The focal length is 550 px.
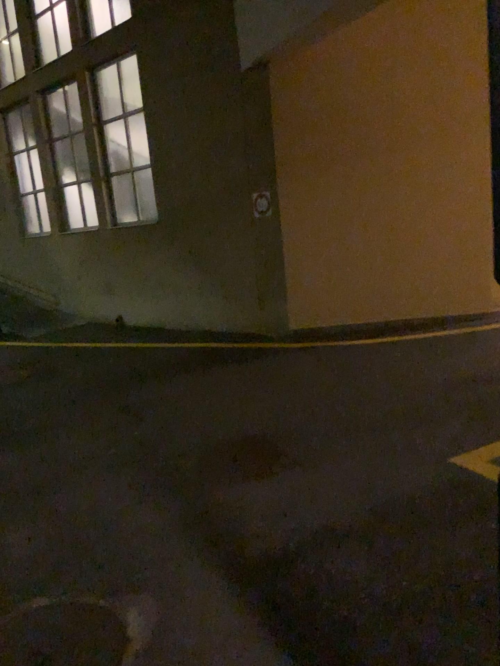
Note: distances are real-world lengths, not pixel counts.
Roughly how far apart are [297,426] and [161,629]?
7.68 ft

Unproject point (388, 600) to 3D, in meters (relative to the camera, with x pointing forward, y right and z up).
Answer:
(2.20, 0.55, -1.10)

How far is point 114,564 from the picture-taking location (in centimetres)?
264

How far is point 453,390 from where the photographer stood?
188 inches

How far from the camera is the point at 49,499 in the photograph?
11.4 feet

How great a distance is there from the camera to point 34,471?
4.01 meters

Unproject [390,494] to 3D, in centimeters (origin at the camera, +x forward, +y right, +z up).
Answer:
(307, 79, -94)

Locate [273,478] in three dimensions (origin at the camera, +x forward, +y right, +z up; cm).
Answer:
(343, 15, -95)

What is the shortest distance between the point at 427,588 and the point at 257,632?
0.72 meters

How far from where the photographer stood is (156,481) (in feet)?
11.7

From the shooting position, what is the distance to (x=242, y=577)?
2.45 m

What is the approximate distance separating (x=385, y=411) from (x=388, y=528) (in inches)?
70.8

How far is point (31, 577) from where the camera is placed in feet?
8.56

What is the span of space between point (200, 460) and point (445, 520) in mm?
1712

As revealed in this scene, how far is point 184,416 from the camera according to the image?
16.1ft

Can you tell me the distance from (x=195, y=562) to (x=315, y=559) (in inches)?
22.2

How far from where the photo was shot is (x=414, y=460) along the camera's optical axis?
3.48m
